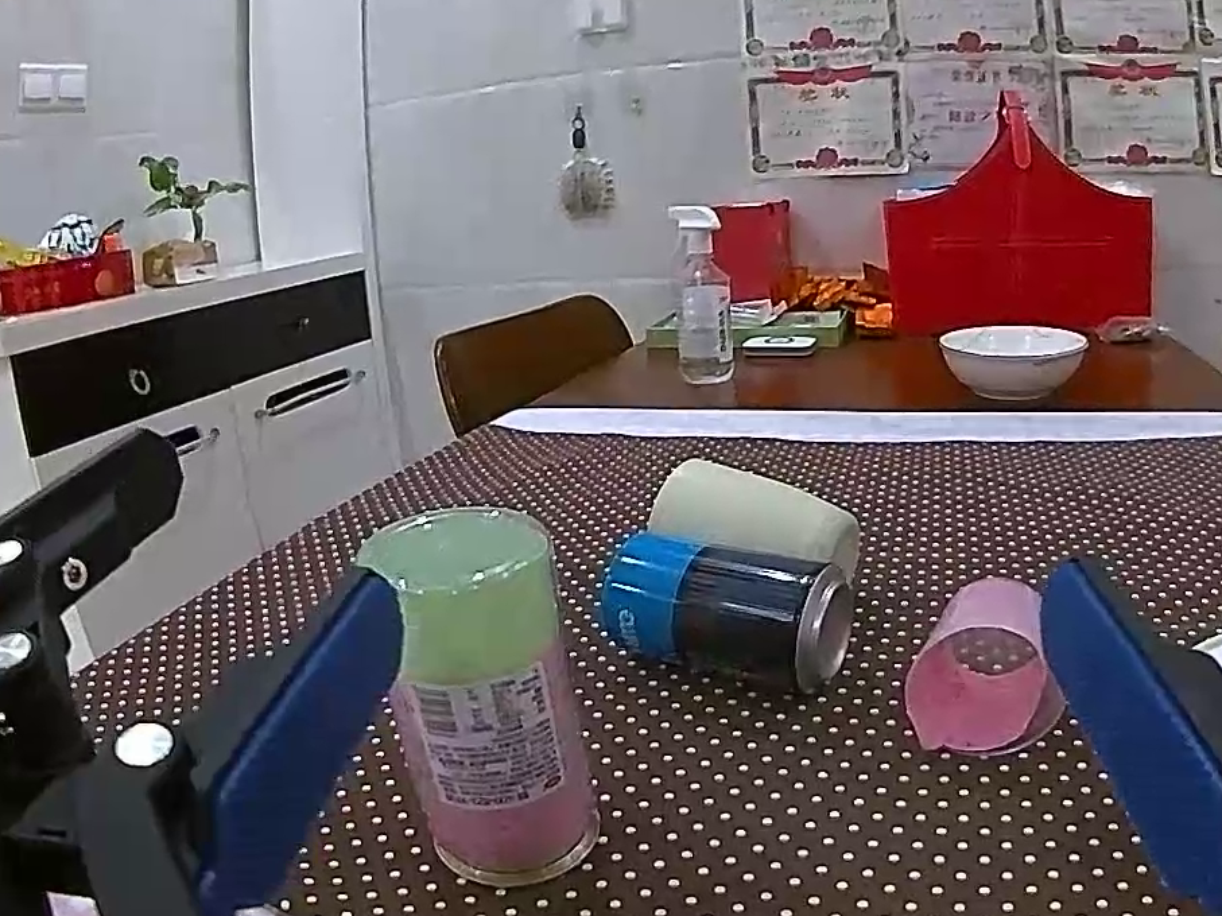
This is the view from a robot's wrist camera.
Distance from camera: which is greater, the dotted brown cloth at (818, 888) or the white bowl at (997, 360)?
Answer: the white bowl
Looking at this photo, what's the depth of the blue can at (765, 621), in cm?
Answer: approximately 35.8 cm
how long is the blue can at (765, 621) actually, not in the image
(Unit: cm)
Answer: approximately 12.3 cm
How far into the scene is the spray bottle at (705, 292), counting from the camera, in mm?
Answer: approximately 1019 mm
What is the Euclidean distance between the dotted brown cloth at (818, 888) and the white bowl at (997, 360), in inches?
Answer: approximately 25.7 in
